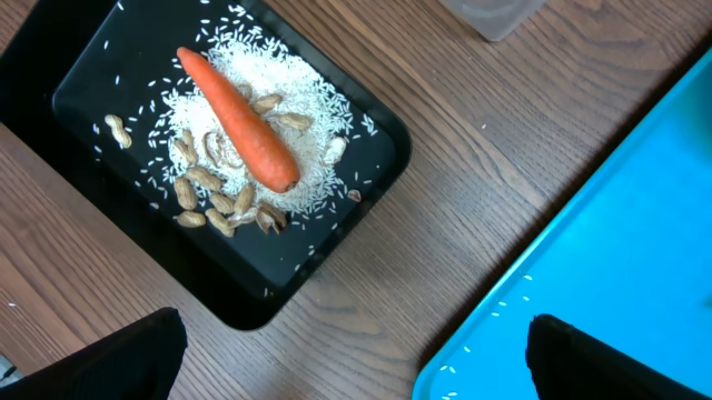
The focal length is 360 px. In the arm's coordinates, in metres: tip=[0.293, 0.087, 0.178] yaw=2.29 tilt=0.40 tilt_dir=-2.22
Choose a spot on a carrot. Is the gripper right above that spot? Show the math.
Carrot: at (270, 162)
Where the gripper would land: (376, 231)
Gap right in the picture ≈ -0.068 m
Gap up in the picture ≈ 0.049 m
Picture right, in the arm's axes = (cos(yaw), sin(yaw)) = (cos(2.29), sin(2.29)) = (-0.659, 0.752)
Picture up, in the arm's axes = (-sin(yaw), cos(yaw)) = (-0.752, -0.659)
Move = gap right · picture right + gap up · picture up = -0.068 · (-0.659, 0.752) + 0.049 · (-0.752, -0.659) = (0.008, -0.083) m
Goal = tip + move = (0.293, 0.087) + (0.008, -0.083) = (0.301, 0.004) m
Distance to move = √(0.008² + (-0.083)²) = 0.083 m
Lined up (within 0.02 m)? 0.083 ≥ 0.02, so no
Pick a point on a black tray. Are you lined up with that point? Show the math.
Black tray: at (60, 92)
Where the gripper would land: (376, 231)
Gap right in the picture ≈ -0.256 m
Gap up in the picture ≈ 0.107 m
Picture right, in the arm's axes = (cos(yaw), sin(yaw)) = (cos(2.29), sin(2.29)) = (-0.659, 0.752)
Picture up, in the arm's axes = (-sin(yaw), cos(yaw)) = (-0.752, -0.659)
Move = gap right · picture right + gap up · picture up = -0.256 · (-0.659, 0.752) + 0.107 · (-0.752, -0.659) = (0.088, -0.263) m
Goal = tip + move = (0.293, 0.087) + (0.088, -0.263) = (0.381, -0.176) m
Distance to move = √(0.088² + (-0.263)²) = 0.277 m
Lined up (within 0.02 m)? 0.277 ≥ 0.02, so no
